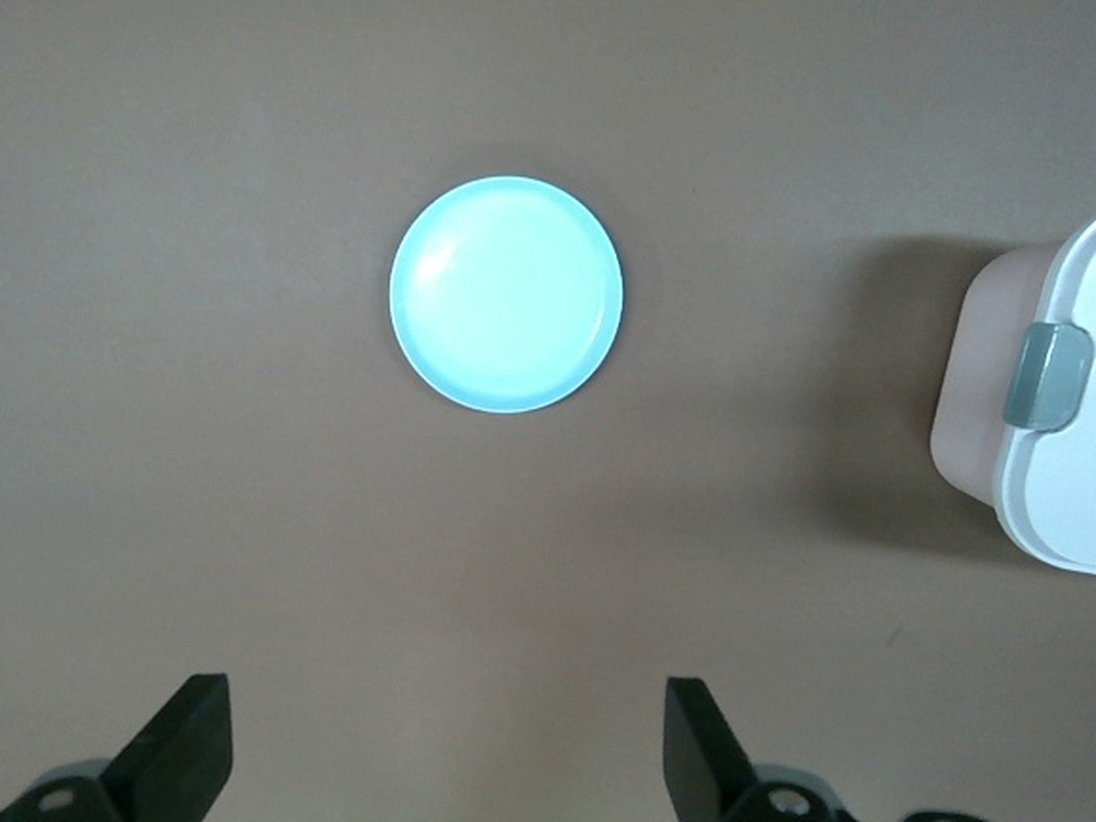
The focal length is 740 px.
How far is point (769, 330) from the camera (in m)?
0.598
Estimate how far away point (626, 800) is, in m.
0.679
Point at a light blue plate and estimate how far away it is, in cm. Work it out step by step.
Pixel: (507, 280)
Edge pixels: (506, 177), (506, 411)
Apparent size = 411 - 177 = 234 px
Real size ~ 18.3 cm
Depth = focal length * real size / apparent size = 740 * 18.3 / 234 = 57.9 cm
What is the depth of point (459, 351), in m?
0.607
